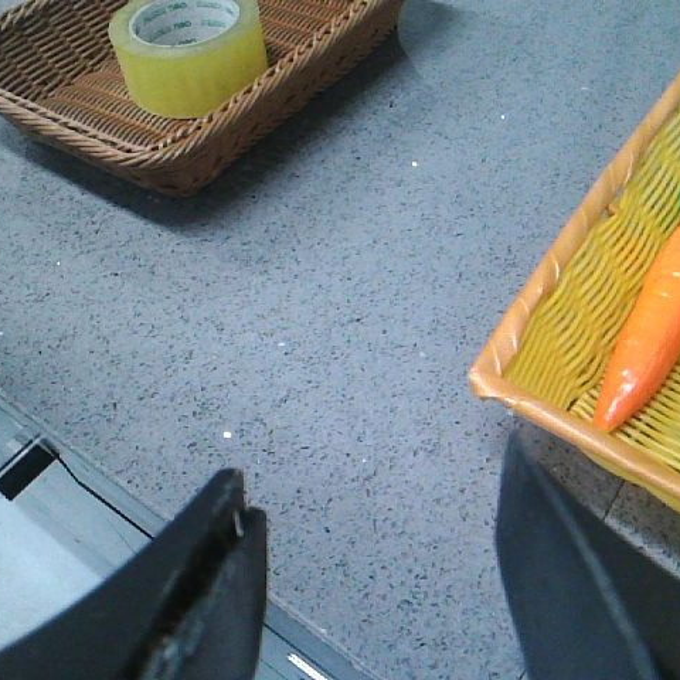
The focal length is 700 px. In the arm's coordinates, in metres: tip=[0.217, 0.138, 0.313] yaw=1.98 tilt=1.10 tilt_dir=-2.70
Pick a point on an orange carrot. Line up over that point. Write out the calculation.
Orange carrot: at (669, 319)
Spot straight below the gripper: below the picture
Error right in the picture ≈ 0.135 m
Error up in the picture ≈ 0.178 m
Picture right, in the arm's axes = (cos(yaw), sin(yaw)) = (cos(1.98), sin(1.98)) = (-0.398, 0.917)
Picture up, in the arm's axes = (-sin(yaw), cos(yaw)) = (-0.917, -0.398)
Move = error right · picture right + error up · picture up = 0.135 · (-0.398, 0.917) + 0.178 · (-0.917, -0.398) = (-0.217, 0.053) m
New position = tip + move = (0.217, 0.138) + (-0.217, 0.053) = (0.000, 0.191) m
Distance to move = √((-0.217)² + 0.053²) = 0.223 m
Lined up already (within 0.02 m)? 0.223 ≥ 0.02, so no
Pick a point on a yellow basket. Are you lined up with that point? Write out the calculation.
Yellow basket: at (580, 312)
Spot straight below the gripper: below the picture
Error right in the picture ≈ 0.092 m
Error up in the picture ≈ 0.180 m
Picture right, in the arm's axes = (cos(yaw), sin(yaw)) = (cos(1.98), sin(1.98)) = (-0.398, 0.917)
Picture up, in the arm's axes = (-sin(yaw), cos(yaw)) = (-0.917, -0.398)
Move = error right · picture right + error up · picture up = 0.092 · (-0.398, 0.917) + 0.180 · (-0.917, -0.398) = (-0.202, 0.013) m
New position = tip + move = (0.217, 0.138) + (-0.202, 0.013) = (0.015, 0.151) m
Distance to move = √((-0.202)² + 0.013²) = 0.202 m
Lined up (within 0.02 m)? 0.202 ≥ 0.02, so no
